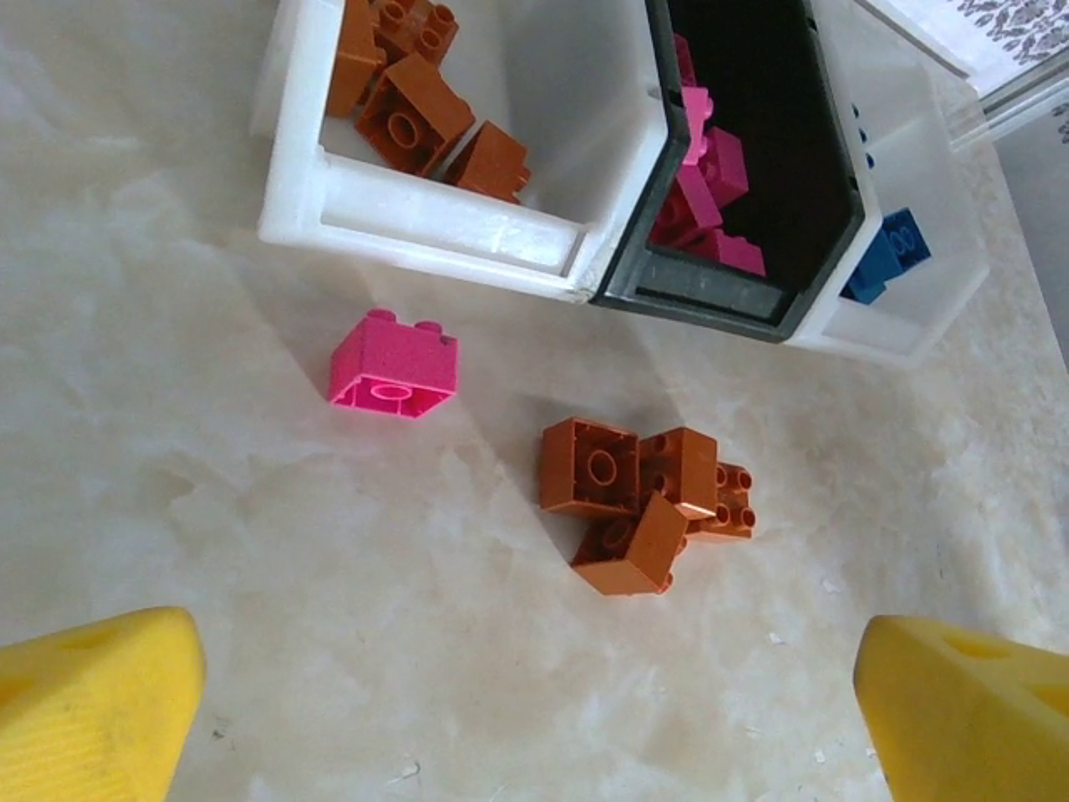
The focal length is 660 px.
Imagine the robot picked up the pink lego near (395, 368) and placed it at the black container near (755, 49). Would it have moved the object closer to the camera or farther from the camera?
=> farther
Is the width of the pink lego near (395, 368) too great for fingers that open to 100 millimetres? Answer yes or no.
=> no
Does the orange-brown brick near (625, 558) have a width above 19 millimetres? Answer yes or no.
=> yes
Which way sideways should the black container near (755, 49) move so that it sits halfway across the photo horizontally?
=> left
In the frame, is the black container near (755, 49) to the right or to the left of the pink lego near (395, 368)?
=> right
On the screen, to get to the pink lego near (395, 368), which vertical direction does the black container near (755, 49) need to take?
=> down
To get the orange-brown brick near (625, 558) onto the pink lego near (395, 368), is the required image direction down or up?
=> up
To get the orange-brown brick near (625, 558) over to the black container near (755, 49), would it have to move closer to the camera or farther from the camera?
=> farther
